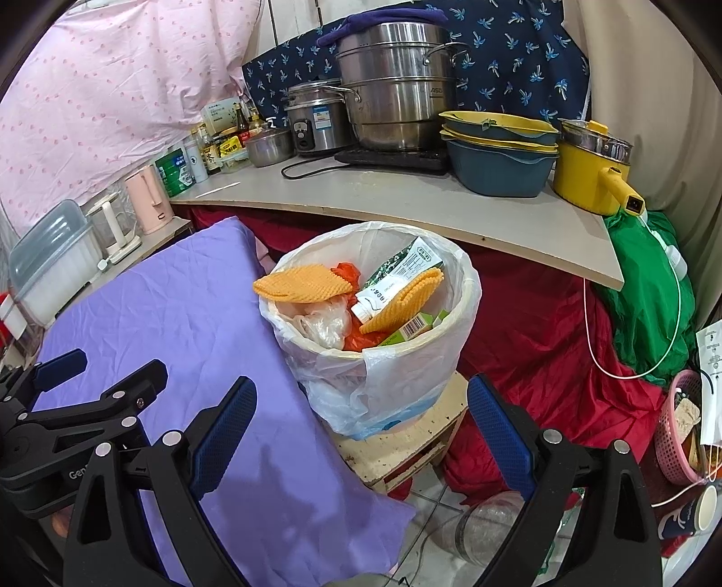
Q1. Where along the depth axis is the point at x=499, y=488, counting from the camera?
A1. It's 23.4 in away.

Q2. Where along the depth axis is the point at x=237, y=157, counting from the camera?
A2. It's 34.5 in away.

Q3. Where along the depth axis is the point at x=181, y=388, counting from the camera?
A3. It's 10.3 in away.

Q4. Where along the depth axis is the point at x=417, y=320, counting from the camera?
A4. It's 13.1 in away.

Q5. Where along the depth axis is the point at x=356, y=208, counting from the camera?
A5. It's 17.5 in away.

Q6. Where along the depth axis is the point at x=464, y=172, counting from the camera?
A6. It's 17.5 in away.

